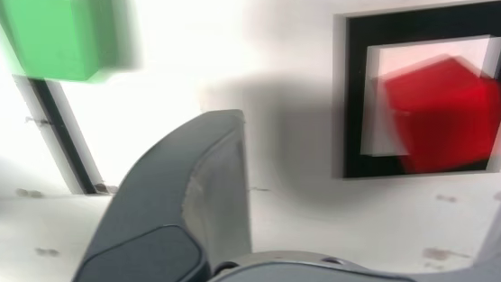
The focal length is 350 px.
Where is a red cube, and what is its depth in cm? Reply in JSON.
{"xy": [445, 113], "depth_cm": 16.3}
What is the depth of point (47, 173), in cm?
25.6
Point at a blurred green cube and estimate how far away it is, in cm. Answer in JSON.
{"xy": [61, 27], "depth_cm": 15.5}
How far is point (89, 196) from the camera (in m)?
0.265
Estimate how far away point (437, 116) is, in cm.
16.4
